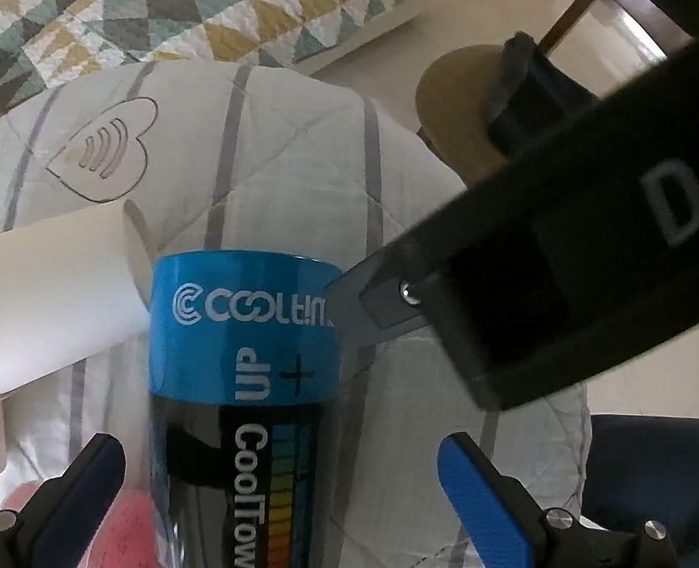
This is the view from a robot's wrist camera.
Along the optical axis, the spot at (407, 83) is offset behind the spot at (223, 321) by 32.9 in.
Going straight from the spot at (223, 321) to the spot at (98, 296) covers 2.0 in.
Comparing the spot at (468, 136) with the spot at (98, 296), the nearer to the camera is the spot at (98, 296).
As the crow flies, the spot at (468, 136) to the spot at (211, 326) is 19.7 in.
